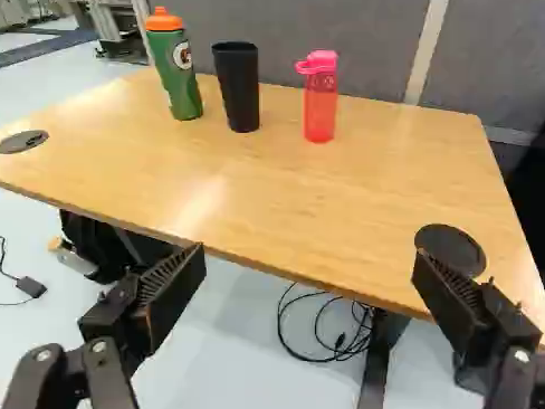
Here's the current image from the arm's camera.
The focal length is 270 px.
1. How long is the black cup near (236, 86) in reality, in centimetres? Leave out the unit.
18.5
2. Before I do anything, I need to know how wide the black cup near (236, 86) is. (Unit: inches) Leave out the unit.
3.0
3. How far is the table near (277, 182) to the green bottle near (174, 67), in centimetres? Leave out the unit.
34.8
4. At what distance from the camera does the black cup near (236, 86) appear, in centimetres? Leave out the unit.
53.3
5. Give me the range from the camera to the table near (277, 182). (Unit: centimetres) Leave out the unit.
47.8
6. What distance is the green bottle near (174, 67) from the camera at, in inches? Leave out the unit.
22.2
